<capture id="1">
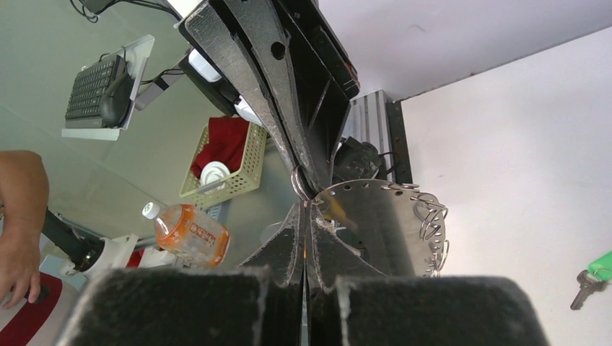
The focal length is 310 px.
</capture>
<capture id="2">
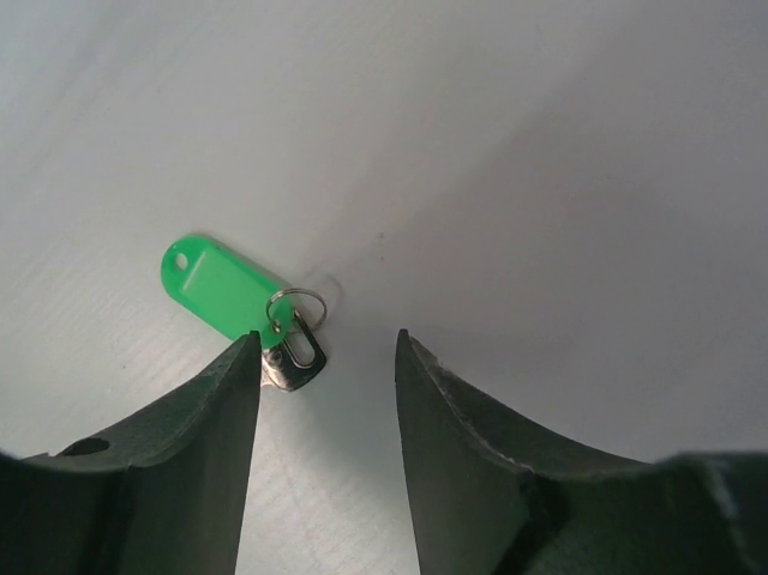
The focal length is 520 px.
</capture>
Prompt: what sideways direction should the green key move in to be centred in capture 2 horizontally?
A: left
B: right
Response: B

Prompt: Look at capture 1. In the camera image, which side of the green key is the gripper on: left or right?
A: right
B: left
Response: B

